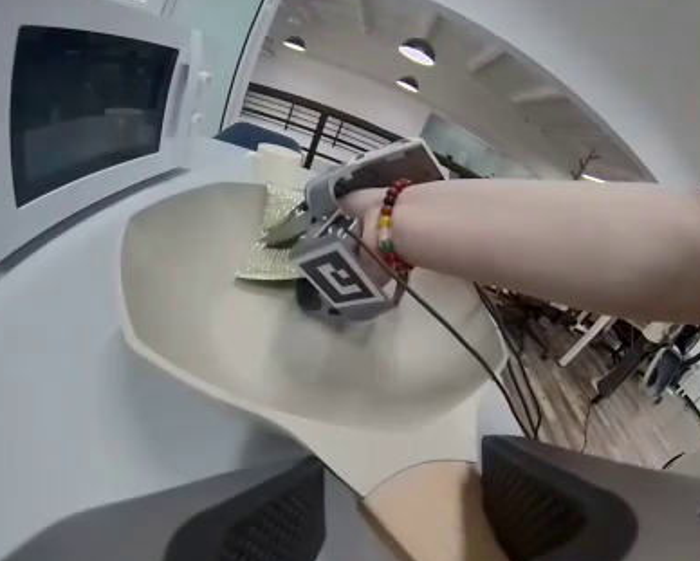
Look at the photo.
Say the depth of the pan at (251, 361). Give it in millimetres.
approx. 225 mm
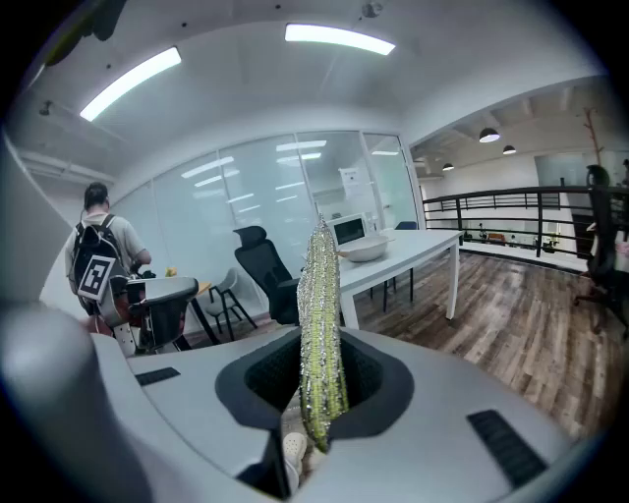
Say the depth of the surface at (326, 316). Give it in millimetres.
approx. 72 mm
